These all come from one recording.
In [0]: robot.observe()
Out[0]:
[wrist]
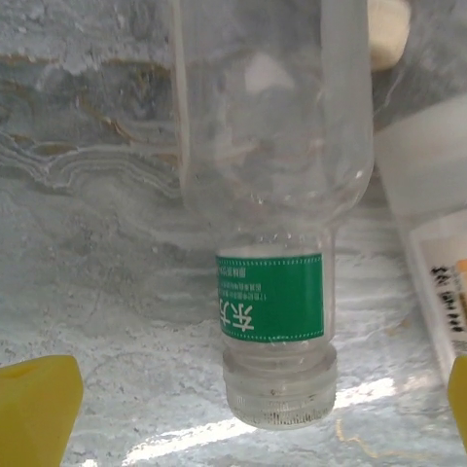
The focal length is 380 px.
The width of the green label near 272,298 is 3.4 cm.
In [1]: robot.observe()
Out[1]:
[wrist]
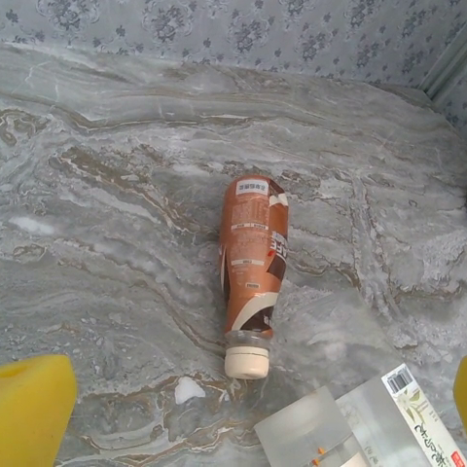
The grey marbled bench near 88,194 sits 33.9 cm from the camera.
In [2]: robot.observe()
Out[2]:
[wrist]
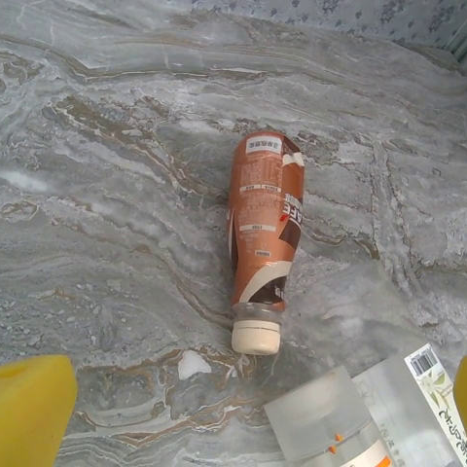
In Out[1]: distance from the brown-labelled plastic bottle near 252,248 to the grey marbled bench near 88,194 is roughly 15.8 cm
